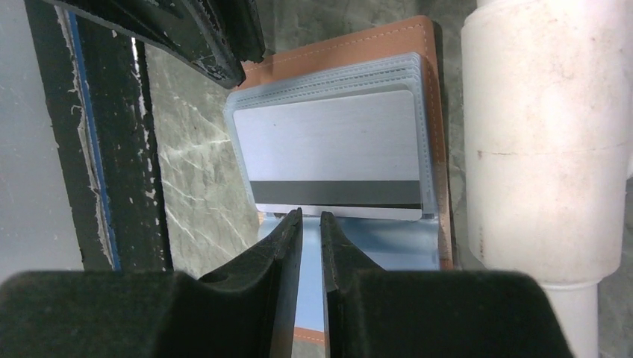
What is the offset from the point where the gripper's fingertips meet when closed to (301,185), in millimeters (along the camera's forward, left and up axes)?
(5, 4, 15)

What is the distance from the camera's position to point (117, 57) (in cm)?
21.6

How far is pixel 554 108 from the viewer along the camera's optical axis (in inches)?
2.57

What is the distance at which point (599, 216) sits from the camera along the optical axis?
0.068m

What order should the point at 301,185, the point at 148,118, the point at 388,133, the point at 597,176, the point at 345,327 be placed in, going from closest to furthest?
the point at 345,327
the point at 597,176
the point at 388,133
the point at 301,185
the point at 148,118

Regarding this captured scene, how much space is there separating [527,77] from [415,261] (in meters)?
0.095

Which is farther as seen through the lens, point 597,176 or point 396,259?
point 396,259

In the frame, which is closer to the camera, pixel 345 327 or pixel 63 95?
pixel 345 327

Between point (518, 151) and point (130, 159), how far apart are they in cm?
24.8

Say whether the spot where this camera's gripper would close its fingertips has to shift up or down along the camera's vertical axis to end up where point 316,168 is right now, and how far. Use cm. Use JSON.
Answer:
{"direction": "up", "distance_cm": 2.3}

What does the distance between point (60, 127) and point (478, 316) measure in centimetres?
33.0

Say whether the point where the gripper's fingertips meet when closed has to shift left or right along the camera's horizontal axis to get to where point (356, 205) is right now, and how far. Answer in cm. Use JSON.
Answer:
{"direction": "right", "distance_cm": 2.1}

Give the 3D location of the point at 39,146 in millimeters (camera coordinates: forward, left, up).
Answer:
(286, 253, 28)

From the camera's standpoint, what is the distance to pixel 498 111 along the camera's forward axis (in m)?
0.072

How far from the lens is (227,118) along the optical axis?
0.527 feet

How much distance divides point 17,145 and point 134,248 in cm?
17.2

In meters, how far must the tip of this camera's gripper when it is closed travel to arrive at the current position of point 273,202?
0.026

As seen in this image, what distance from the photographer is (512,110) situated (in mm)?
70

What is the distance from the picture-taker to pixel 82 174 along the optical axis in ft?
0.862

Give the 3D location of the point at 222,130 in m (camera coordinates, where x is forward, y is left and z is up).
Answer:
(0.189, 0.059, 0.028)

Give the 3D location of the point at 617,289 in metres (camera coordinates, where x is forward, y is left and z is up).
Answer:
(0.120, -0.110, -0.042)

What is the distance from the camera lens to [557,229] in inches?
2.78

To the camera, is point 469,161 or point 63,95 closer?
point 469,161

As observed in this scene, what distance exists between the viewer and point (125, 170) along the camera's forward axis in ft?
0.793

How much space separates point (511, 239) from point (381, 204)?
2.63 inches

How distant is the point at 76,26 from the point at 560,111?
29.0 centimetres

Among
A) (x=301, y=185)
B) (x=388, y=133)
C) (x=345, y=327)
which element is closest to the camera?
(x=345, y=327)
